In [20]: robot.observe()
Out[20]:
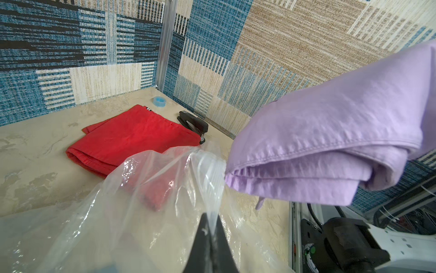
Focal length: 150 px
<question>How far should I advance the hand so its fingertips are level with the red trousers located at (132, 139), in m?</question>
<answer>0.318</answer>
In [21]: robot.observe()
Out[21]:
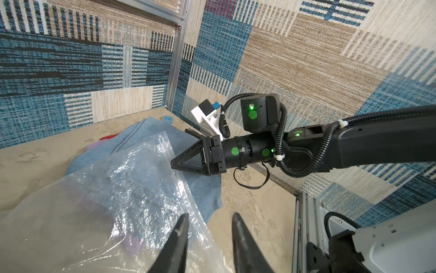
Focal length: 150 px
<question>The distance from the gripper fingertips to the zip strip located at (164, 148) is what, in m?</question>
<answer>0.253</answer>
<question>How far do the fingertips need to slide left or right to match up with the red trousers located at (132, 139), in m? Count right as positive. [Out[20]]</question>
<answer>-0.223</answer>
